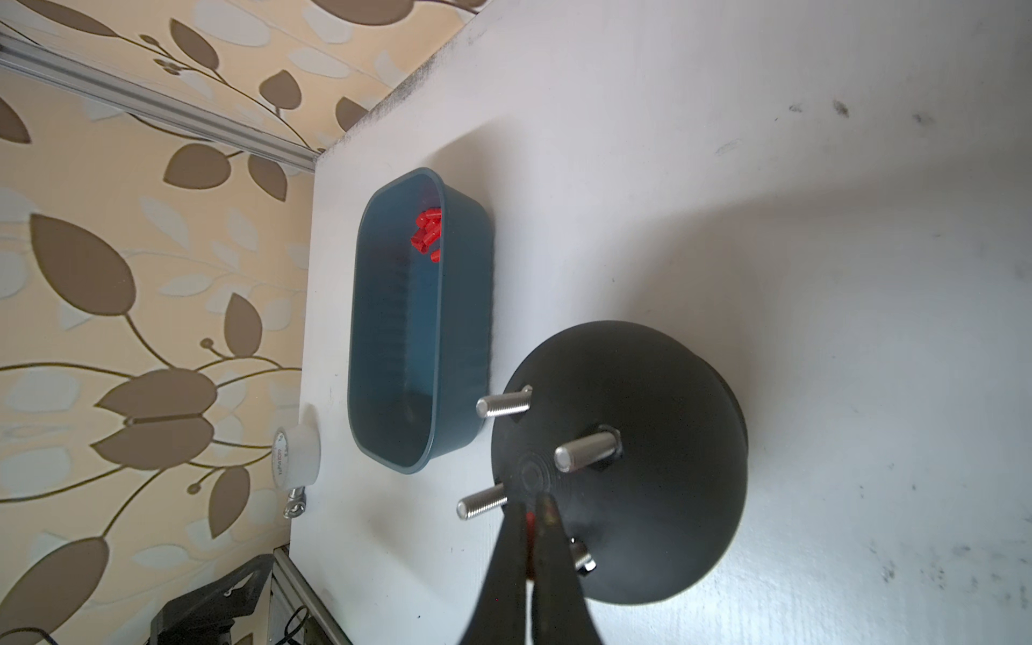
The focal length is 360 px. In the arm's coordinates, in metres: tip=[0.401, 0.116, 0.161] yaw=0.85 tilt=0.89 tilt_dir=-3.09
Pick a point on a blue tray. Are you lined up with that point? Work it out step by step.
Blue tray: pixel (421, 305)
Going straight down, the gripper lands at: (607, 483)
Error right in the image ≈ -0.297 m
Error up in the image ≈ 0.101 m
Image right, in the arm's axes = (cos(yaw), sin(yaw)) = (cos(0.85), sin(0.85)) = (0.660, 0.751)
Image up, in the arm's axes = (-sin(yaw), cos(yaw)) = (-0.751, 0.660)
Move = error right × image right + error up × image up = -0.297 × (0.660, 0.751) + 0.101 × (-0.751, 0.660) = (-0.272, -0.156) m
New position = tip + move = (0.401, 0.116) + (-0.272, -0.156) = (0.129, -0.040) m
Length of the move = √((-0.272)² + (-0.156)²) = 0.314 m
Lined up (within 0.02 m)? 0.314 ≥ 0.02, so no
